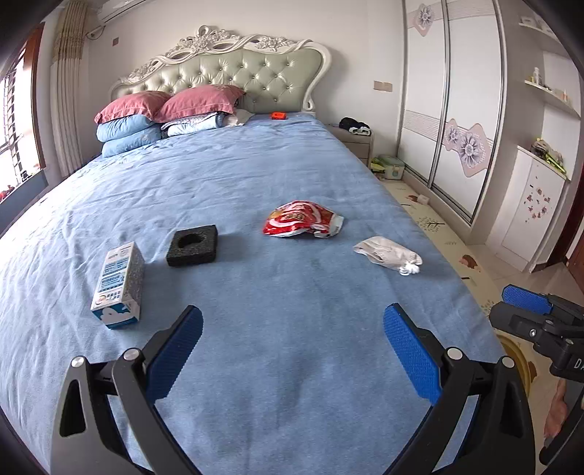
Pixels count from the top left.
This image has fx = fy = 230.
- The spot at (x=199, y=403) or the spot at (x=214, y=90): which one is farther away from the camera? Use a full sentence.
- Of the spot at (x=199, y=403) and the spot at (x=214, y=90), the more remote from the camera is the spot at (x=214, y=90).
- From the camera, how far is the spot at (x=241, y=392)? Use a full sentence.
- The camera sees the spot at (x=241, y=392) at a depth of 0.149 meters.
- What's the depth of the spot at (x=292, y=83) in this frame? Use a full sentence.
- The distance between the camera and the spot at (x=292, y=83) comes out to 1.506 meters.
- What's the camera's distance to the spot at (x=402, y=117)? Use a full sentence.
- The z-distance from the camera to the spot at (x=402, y=117) is 1.754 meters.
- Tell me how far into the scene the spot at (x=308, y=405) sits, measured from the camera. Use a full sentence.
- Along the camera's viewing axis, the spot at (x=308, y=405) is 0.142 meters out.
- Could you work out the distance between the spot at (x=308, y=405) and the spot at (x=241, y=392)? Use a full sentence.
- distance from the spot at (x=308, y=405) to the spot at (x=241, y=392) is roughly 0.055 meters
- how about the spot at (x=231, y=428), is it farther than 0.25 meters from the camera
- No
